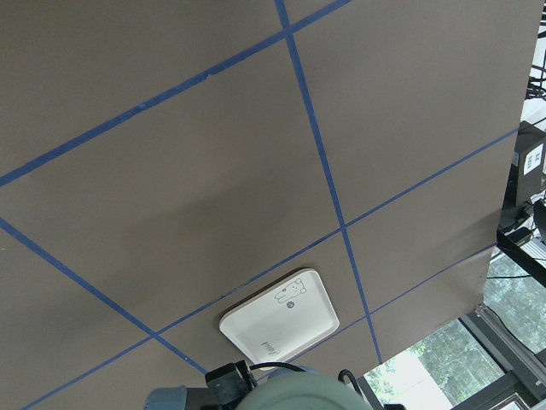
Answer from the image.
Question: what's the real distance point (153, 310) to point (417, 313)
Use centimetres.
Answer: 81 centimeters

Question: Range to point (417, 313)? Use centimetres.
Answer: 117 centimeters

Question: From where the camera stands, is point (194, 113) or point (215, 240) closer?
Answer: Point (194, 113)

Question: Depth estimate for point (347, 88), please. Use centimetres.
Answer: 54 centimeters

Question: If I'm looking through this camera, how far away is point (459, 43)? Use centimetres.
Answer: 57 centimeters

